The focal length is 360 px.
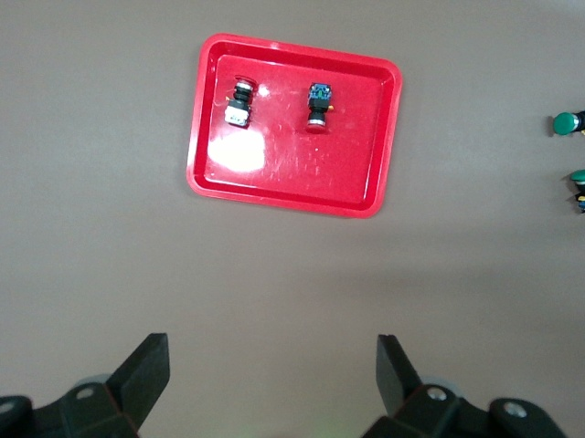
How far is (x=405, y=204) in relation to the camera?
0.635 m

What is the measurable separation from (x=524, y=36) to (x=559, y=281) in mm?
450

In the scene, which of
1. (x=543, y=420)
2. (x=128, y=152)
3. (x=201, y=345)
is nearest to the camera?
(x=543, y=420)

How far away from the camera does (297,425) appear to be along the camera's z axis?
67.4 centimetres

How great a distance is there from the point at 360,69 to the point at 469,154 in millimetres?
245

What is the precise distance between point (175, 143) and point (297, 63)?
250mm

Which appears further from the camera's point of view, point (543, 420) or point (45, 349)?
point (45, 349)

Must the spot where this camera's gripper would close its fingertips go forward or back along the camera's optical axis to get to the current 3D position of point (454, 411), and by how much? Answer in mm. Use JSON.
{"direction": "back", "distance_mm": 66}

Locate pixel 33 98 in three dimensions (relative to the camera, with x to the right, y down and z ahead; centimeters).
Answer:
(-44.0, -21.0, 59.0)

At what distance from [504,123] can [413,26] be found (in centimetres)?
23.4

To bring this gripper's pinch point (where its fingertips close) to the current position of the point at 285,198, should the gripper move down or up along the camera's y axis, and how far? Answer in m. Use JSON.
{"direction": "up", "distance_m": 0.104}

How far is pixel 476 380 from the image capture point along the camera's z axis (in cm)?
67.7

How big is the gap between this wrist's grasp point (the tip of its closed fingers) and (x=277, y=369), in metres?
0.539

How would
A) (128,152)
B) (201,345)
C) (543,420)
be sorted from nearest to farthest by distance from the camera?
1. (543,420)
2. (128,152)
3. (201,345)

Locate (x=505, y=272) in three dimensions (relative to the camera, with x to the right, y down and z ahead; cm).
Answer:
(39.3, 9.2, 65.6)

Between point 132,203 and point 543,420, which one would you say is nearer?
point 543,420

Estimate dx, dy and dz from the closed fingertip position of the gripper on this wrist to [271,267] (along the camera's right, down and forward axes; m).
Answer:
(-0.033, 0.019, 0.474)

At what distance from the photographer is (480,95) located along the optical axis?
24.31 inches

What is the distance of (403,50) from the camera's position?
0.605 m

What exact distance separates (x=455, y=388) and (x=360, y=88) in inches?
23.17

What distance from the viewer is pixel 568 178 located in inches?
25.18

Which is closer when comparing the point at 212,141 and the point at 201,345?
the point at 212,141

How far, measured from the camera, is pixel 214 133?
608mm

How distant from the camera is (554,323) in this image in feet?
2.199

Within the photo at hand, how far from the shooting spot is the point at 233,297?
25.26 inches

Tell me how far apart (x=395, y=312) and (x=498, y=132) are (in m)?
0.373

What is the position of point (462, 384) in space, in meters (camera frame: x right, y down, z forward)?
(0.321, 0.312, 0.677)
